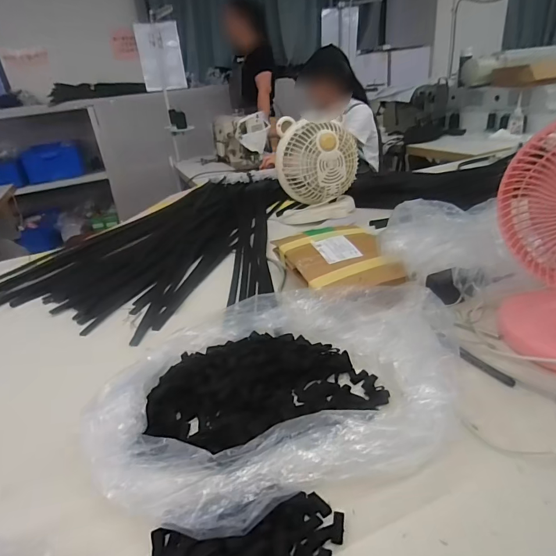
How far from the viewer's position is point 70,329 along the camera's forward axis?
0.69m

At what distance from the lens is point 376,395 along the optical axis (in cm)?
47.9

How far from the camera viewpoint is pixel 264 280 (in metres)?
0.78

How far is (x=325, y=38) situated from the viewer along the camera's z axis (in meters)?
2.43

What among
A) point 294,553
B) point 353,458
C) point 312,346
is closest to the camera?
point 294,553

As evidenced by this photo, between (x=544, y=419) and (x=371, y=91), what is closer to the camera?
(x=544, y=419)

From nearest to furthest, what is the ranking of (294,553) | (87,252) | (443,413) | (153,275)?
(294,553) < (443,413) < (153,275) < (87,252)

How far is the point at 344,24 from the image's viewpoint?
87.55 inches

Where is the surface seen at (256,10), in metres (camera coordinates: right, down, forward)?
(-0.130, -1.594, 2.270)

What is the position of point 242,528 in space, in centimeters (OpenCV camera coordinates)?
(-3.0, 21.4, 32.4)

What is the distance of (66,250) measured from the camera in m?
1.05

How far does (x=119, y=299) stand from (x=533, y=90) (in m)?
2.11

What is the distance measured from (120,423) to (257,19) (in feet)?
8.38

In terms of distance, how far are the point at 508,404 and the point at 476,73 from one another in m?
2.22

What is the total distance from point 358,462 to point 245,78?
2598mm

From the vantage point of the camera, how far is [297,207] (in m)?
1.11

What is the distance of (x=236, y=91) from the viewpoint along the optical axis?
100.99 inches

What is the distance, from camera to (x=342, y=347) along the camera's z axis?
549mm

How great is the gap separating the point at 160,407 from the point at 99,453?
0.10 meters

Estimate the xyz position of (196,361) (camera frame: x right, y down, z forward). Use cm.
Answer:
(-11.1, 11.4, 51.8)

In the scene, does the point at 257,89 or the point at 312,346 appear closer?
the point at 312,346

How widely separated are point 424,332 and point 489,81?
2097 millimetres

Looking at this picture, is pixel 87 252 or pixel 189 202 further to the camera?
pixel 189 202
